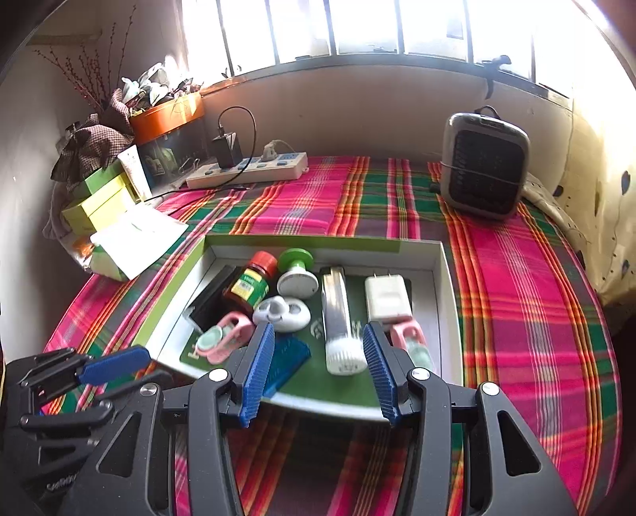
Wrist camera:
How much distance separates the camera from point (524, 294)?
The depth is 17.8 centimetres.

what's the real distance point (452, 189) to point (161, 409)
Close to 34.2 centimetres.

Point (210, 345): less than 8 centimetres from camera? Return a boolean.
false

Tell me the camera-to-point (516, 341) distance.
I'd say 14.9 centimetres.

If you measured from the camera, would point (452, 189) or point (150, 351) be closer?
Point (150, 351) is closer to the camera.

